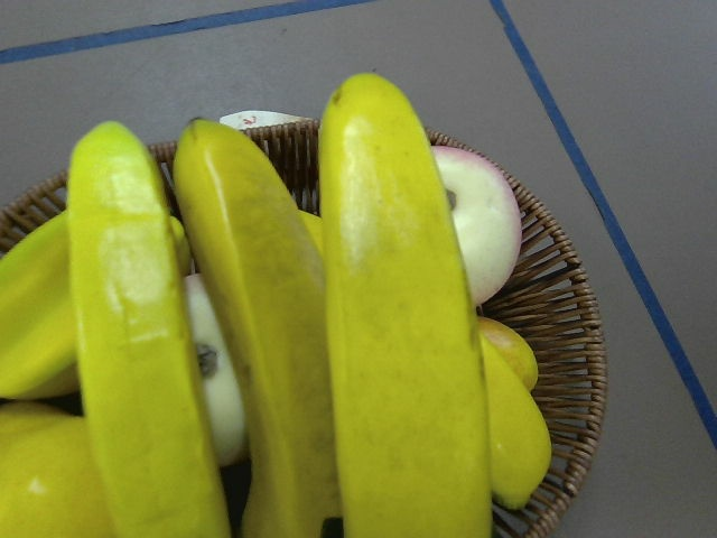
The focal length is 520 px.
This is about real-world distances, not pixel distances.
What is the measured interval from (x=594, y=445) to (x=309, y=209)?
0.18 metres

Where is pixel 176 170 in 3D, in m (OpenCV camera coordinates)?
(-0.066, -0.035, 0.186)

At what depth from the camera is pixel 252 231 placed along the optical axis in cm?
17.2

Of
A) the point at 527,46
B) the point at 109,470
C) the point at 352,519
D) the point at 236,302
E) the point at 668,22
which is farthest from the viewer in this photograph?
the point at 668,22

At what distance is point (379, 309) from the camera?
11.3 centimetres

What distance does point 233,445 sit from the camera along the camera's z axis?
0.601ft

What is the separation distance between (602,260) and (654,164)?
0.285ft

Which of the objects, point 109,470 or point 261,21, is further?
point 261,21

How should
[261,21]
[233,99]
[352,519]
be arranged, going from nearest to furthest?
[352,519], [233,99], [261,21]

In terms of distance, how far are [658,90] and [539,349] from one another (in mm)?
232

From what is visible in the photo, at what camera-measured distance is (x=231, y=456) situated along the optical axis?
0.606ft

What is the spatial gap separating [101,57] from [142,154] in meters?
0.18

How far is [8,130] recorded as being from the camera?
0.952 feet

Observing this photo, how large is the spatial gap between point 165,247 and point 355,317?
0.256 ft

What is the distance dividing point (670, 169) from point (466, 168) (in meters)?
0.20

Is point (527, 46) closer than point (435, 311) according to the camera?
No

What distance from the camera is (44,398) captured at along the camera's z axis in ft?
0.66

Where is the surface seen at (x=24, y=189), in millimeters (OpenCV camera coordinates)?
(-183, -42, 281)

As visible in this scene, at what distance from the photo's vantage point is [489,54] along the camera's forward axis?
357mm

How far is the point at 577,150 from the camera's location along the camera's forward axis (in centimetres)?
34.2

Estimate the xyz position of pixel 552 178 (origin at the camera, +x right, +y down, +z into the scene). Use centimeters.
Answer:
(12.4, -5.7, 33.2)

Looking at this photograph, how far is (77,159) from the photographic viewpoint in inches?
6.69
